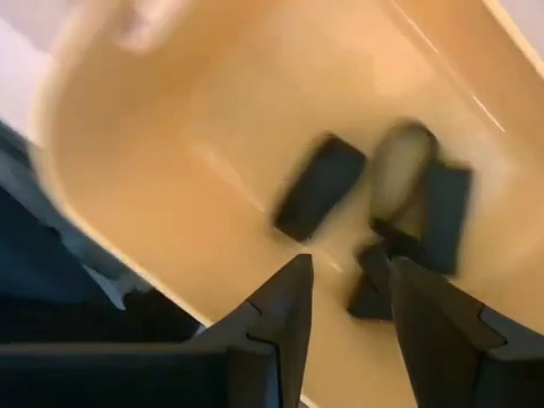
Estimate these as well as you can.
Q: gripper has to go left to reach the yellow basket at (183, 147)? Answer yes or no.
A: yes
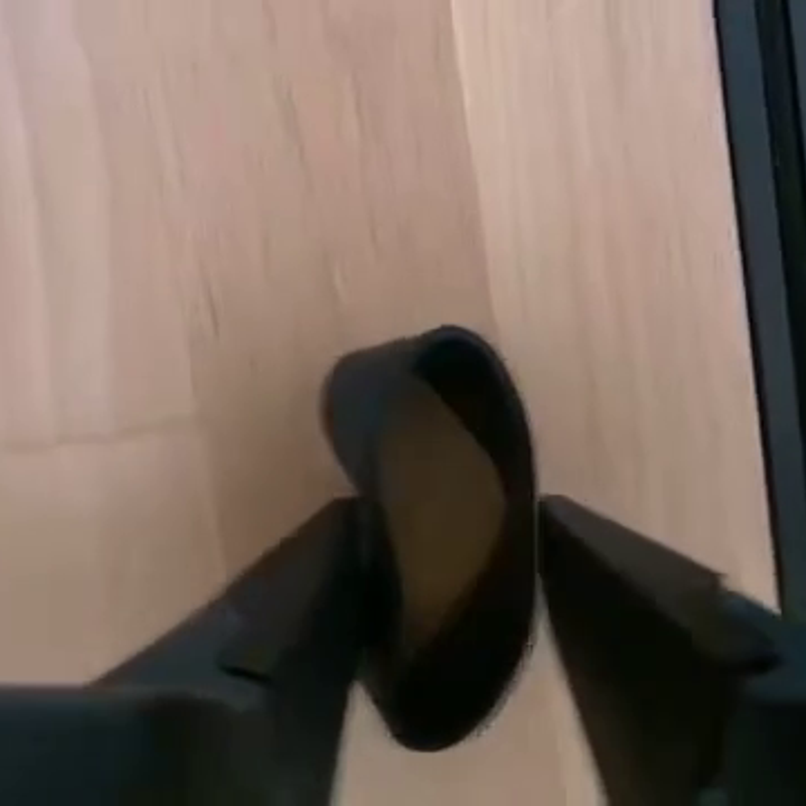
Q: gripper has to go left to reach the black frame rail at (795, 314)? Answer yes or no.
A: no
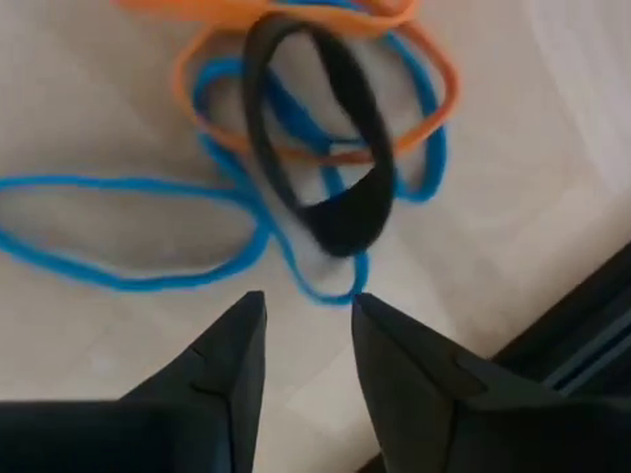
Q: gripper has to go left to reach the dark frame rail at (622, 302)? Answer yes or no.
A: no
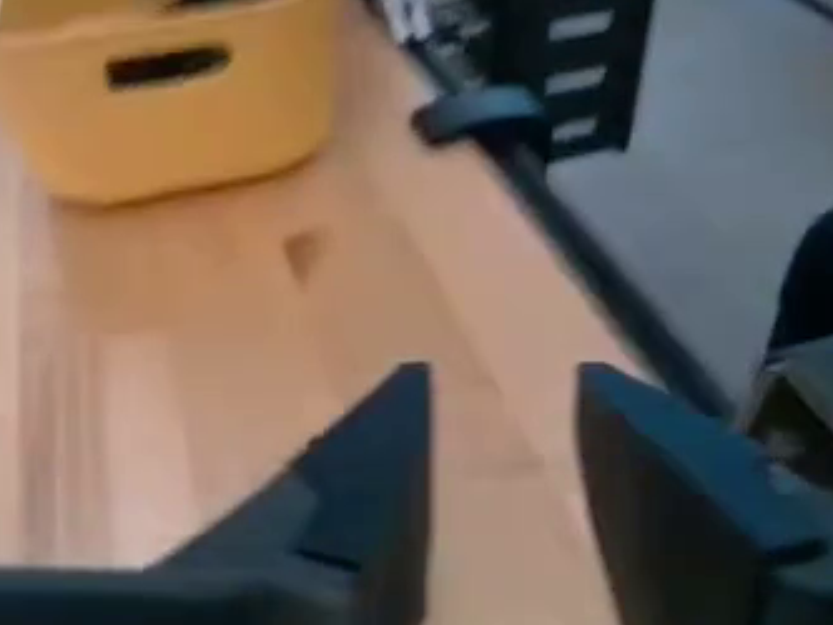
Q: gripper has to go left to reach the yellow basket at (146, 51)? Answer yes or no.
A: yes
